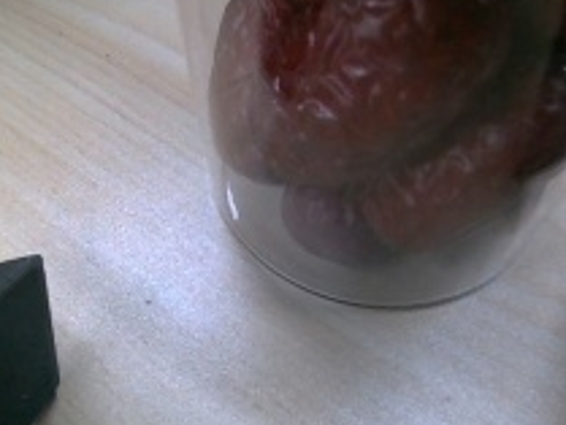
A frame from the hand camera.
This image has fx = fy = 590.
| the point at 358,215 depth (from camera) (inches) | 3 |
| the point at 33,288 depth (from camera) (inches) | 3 |
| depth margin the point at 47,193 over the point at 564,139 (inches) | 2 |
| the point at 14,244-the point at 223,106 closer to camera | point at 223,106 |
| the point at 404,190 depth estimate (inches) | 3 |
